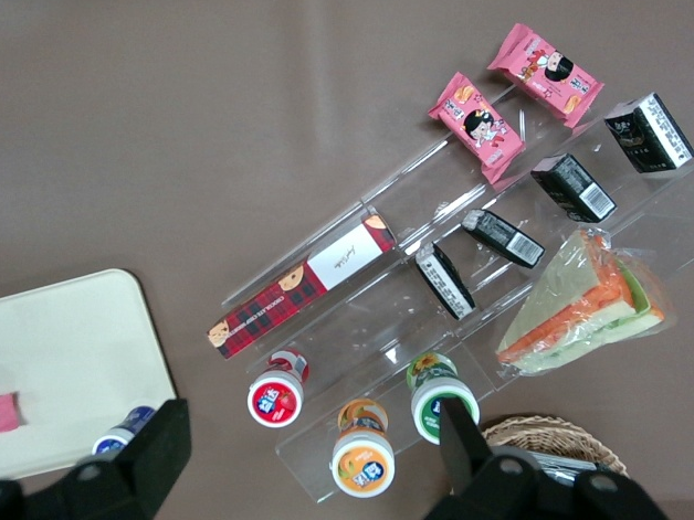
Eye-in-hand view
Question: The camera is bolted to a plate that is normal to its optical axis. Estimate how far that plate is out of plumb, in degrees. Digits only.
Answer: 82

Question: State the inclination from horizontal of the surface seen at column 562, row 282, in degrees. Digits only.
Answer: 87

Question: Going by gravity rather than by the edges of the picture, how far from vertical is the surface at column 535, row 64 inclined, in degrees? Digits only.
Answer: 88

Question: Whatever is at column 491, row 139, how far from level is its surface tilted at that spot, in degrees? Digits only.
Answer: 2

